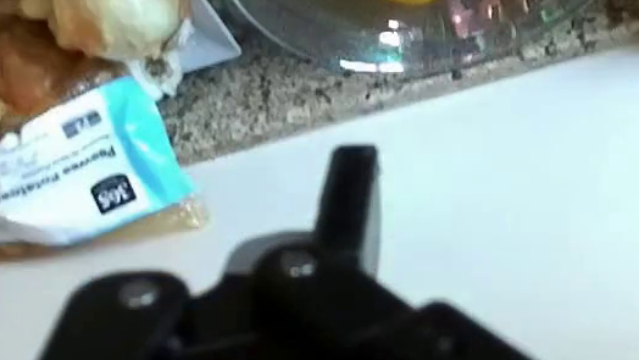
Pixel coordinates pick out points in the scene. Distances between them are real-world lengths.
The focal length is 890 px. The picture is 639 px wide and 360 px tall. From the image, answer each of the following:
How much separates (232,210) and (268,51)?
138 millimetres

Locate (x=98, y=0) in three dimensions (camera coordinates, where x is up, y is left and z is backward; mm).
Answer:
(118, 142, -606)

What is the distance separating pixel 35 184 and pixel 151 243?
3.74 inches

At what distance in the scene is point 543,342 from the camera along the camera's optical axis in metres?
0.582

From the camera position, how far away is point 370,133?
70.3 cm

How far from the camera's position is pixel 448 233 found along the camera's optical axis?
64.1 centimetres

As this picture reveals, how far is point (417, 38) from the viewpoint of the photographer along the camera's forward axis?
650 millimetres

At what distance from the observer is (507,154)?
657 mm

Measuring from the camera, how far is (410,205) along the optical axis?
0.661 meters

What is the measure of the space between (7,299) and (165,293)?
660 millimetres

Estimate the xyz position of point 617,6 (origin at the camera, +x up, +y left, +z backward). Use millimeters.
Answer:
(134, -231, -664)

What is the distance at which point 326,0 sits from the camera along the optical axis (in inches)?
25.49

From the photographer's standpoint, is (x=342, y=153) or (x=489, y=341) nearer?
(x=489, y=341)

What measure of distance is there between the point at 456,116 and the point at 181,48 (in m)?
0.222

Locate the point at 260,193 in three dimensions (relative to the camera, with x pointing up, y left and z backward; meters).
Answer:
(-0.009, 0.043, -0.708)

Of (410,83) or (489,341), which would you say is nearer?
(489,341)

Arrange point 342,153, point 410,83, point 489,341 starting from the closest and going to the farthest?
point 489,341 → point 342,153 → point 410,83

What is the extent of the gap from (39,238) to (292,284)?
0.617 metres

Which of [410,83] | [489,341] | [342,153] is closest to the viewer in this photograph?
[489,341]

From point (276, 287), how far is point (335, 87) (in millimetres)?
607

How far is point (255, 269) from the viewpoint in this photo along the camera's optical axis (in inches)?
4.67

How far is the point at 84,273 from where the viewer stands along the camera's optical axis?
0.722m
